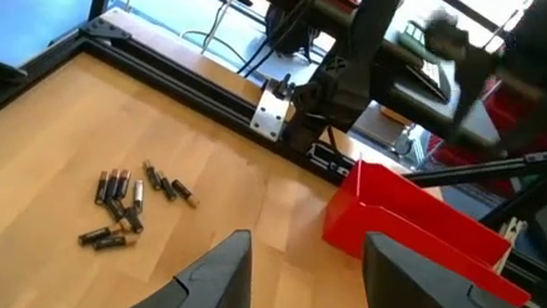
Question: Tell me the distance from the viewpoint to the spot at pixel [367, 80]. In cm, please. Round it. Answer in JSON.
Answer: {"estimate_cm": 60}

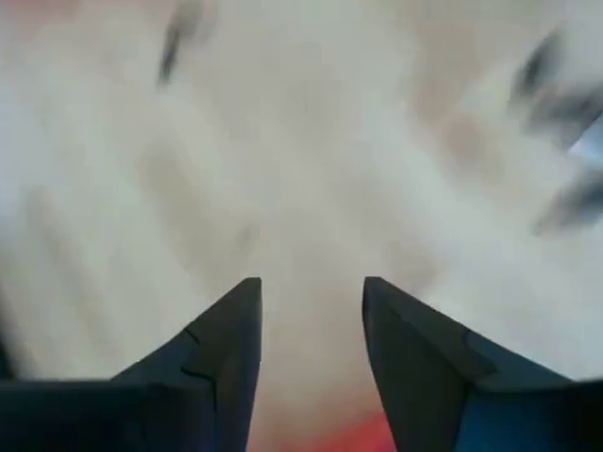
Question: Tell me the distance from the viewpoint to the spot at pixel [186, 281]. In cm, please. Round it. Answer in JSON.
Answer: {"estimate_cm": 36}

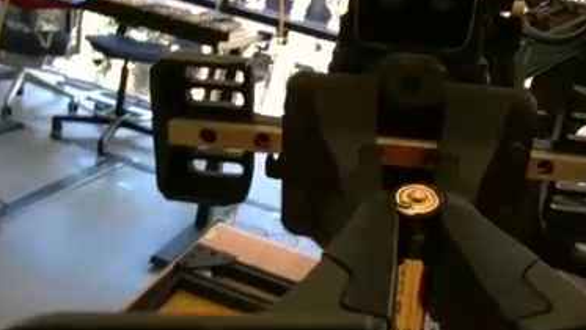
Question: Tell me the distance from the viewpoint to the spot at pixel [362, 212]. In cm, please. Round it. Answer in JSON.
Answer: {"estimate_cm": 9}

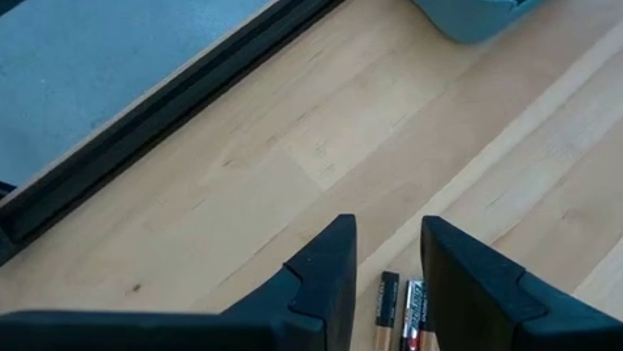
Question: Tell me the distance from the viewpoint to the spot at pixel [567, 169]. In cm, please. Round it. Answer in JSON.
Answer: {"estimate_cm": 25}

